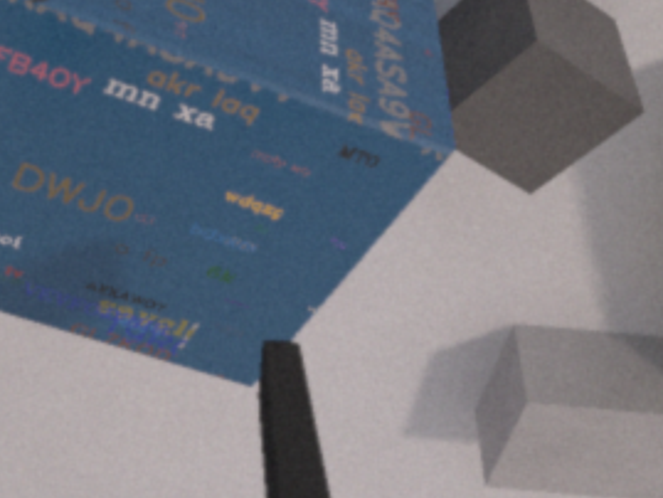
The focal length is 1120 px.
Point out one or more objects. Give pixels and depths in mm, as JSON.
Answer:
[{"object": "block", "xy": [533, 75], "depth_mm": 210}, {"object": "box", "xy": [119, 45], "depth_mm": 138}]

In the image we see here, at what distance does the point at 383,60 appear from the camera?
0.525ft

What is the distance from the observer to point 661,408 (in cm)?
30.2

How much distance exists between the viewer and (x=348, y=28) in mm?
161

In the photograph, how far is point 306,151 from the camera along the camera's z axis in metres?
0.153
